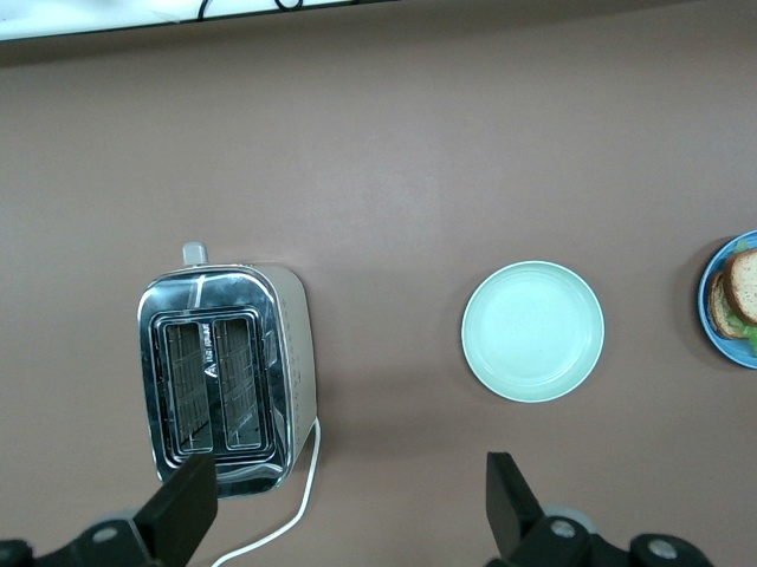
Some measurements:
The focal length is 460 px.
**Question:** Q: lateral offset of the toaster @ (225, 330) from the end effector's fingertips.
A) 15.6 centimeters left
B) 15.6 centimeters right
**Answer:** A

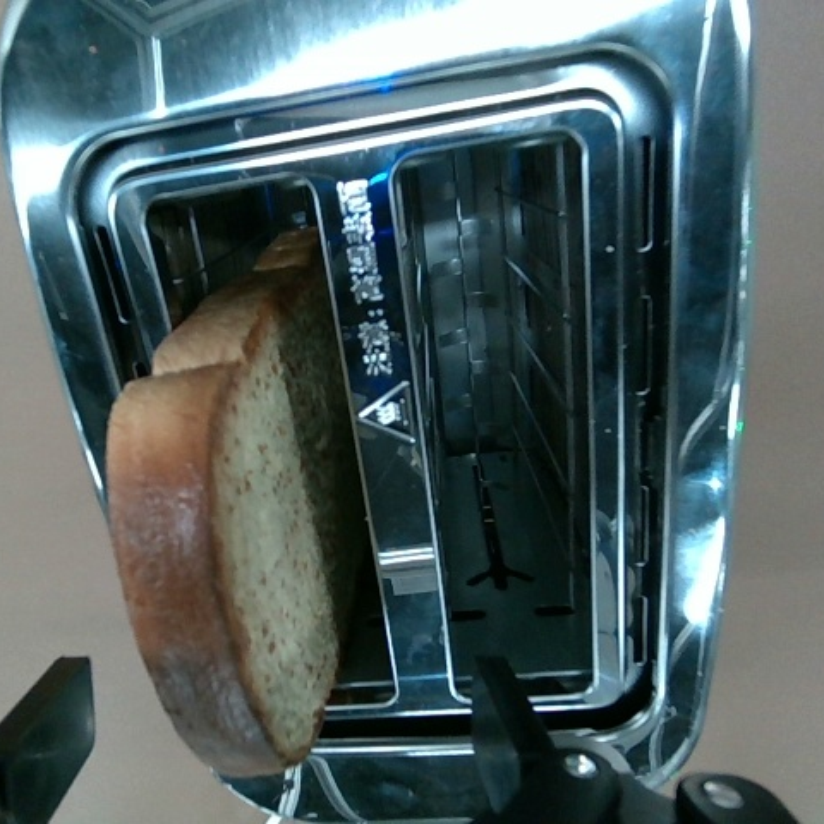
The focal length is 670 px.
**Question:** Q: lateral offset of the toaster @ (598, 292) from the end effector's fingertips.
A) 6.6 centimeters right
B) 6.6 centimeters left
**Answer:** A

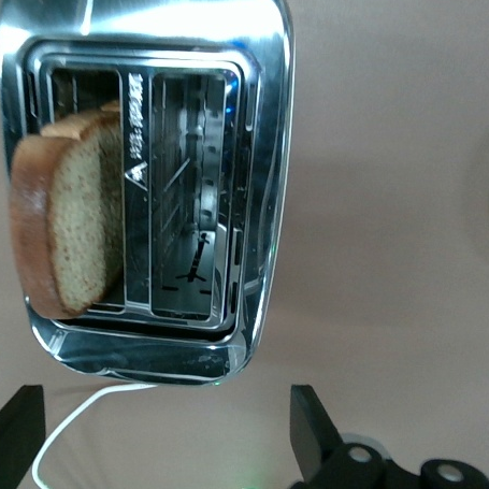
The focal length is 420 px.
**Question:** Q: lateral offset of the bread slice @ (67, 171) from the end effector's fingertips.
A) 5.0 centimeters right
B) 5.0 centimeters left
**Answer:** B

